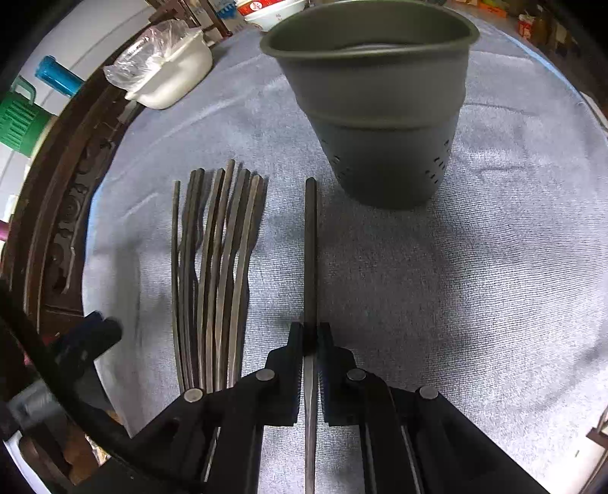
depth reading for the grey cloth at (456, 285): 10.7 cm
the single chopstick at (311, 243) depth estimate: 13.8 cm
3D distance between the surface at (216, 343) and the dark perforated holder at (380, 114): 15.5 cm
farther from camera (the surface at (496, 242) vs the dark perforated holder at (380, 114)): the surface at (496, 242)
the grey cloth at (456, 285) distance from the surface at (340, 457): 12.2 cm
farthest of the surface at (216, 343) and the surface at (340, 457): the surface at (216, 343)
